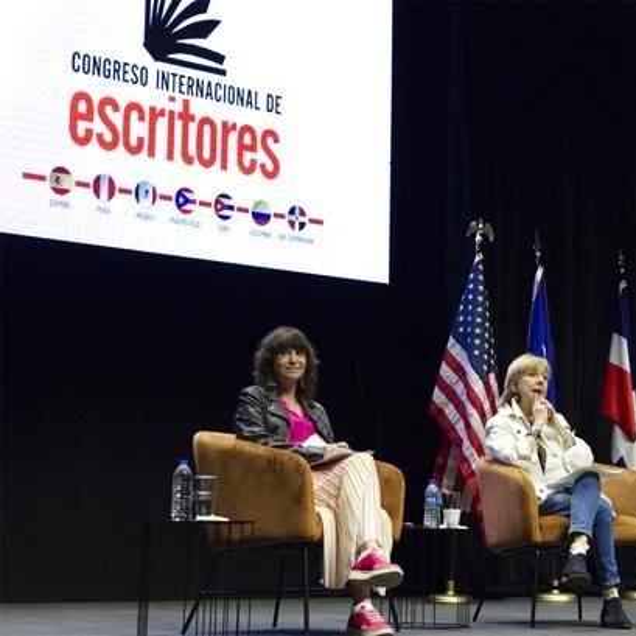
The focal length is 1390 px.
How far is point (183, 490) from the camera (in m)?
3.961
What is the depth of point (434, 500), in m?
4.824
